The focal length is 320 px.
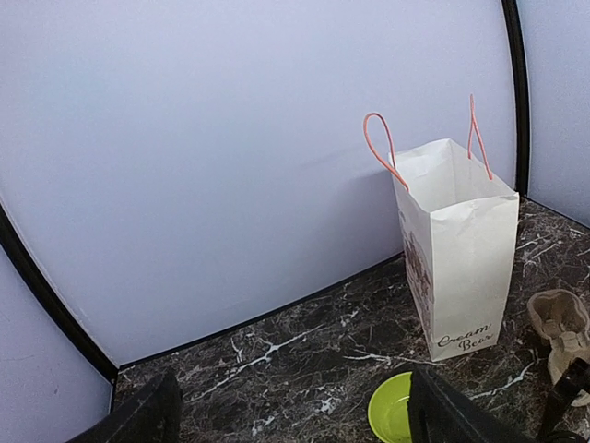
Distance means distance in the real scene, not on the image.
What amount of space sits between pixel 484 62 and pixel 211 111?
24.86 inches

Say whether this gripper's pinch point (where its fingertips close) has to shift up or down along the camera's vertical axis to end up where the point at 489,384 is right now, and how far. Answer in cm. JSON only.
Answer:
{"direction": "down", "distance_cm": 17.9}

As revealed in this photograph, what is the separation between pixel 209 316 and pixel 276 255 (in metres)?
0.190

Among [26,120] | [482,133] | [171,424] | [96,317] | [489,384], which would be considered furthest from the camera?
[482,133]

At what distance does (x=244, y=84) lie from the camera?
1.577 ft

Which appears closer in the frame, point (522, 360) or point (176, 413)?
point (176, 413)

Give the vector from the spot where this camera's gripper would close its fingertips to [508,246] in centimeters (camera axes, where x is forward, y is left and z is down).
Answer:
(21.8, -25.9, -2.6)

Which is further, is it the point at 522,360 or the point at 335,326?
the point at 335,326

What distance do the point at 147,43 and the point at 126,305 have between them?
0.482m

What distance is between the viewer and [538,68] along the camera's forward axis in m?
0.554

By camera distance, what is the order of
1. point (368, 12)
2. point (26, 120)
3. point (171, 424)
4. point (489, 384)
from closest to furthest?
1. point (171, 424)
2. point (489, 384)
3. point (26, 120)
4. point (368, 12)

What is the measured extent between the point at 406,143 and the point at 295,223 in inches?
11.00

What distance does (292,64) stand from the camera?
1.600ft

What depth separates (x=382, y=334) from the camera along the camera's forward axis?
1.658 ft

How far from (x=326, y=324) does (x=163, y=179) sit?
38.9cm

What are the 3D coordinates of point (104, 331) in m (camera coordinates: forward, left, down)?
(0.571, 0.390, 0.232)

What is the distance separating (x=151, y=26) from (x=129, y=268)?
425mm

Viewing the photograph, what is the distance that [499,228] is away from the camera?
30.0cm

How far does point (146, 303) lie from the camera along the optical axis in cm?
57.4

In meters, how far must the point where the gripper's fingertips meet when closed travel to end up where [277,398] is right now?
0.424

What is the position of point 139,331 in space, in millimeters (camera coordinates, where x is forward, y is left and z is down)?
(594, 313, 230)

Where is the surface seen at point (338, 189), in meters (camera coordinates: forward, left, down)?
(0.598, -0.098, -0.063)

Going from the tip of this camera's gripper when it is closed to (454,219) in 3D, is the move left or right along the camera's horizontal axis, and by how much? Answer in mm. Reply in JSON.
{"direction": "right", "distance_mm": 175}

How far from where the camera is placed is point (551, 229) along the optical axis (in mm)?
559

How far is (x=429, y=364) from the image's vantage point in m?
0.423

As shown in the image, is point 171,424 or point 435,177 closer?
point 171,424

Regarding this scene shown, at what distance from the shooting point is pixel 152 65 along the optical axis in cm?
42.7
